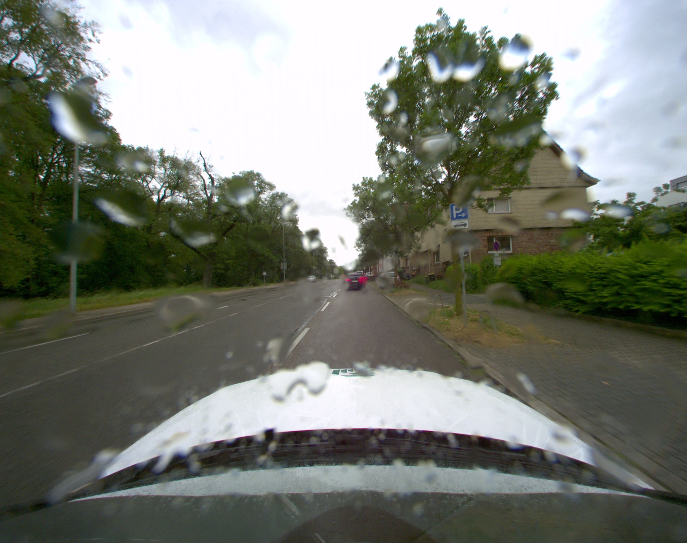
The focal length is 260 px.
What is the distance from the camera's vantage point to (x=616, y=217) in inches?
621

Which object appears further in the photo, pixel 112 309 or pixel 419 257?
pixel 419 257

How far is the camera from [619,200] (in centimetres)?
1576

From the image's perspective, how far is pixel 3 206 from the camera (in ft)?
47.4

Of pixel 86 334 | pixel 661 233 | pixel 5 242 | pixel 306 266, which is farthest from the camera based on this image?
pixel 306 266

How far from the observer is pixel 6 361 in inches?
206

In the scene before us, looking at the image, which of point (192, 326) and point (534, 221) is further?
point (534, 221)

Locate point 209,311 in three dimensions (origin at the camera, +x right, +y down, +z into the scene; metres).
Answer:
(-5.73, 1.67, 11.36)

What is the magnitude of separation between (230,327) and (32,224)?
724 inches

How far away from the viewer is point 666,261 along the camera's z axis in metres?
4.90

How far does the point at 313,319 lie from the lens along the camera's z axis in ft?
28.2

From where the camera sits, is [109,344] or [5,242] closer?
[109,344]

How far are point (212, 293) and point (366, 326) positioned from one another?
21.2 metres

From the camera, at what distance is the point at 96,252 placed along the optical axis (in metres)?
33.6

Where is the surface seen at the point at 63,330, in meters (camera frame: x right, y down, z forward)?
(-8.85, 1.85, 8.51)

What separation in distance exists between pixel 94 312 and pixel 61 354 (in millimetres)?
9164

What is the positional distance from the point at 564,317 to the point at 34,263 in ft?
66.3

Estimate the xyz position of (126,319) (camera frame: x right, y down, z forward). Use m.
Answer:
(-8.50, 1.84, 10.46)

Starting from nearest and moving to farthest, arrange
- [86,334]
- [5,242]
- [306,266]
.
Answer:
1. [86,334]
2. [5,242]
3. [306,266]

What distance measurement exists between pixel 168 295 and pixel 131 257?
20.5 m

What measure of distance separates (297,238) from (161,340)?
157 ft

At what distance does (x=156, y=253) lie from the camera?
4083cm

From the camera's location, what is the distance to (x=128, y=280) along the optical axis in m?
34.6
